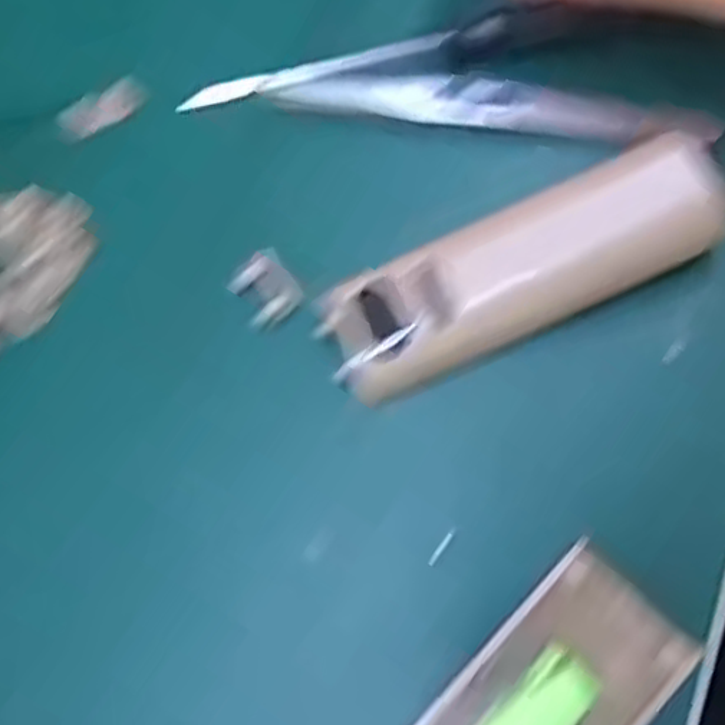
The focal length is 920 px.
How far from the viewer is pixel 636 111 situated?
0.847 ft

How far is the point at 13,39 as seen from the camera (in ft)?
1.15

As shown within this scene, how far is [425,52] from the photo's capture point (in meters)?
0.26

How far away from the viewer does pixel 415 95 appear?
26.1 cm

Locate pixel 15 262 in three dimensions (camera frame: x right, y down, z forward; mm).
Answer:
(-95, -28, 259)

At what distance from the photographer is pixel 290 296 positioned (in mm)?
256

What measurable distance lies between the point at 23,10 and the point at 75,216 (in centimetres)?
13.1

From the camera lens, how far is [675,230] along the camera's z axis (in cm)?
23.1

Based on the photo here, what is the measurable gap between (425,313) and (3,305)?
0.381 ft

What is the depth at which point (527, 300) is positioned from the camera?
0.23m

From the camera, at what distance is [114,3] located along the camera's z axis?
353 mm

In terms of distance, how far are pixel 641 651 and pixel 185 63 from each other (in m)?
0.28

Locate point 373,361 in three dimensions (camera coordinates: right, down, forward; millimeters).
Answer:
(3, 0, 232)

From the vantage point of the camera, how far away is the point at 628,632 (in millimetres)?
196

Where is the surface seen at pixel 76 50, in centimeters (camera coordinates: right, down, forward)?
(-10.8, -11.9, 35.6)
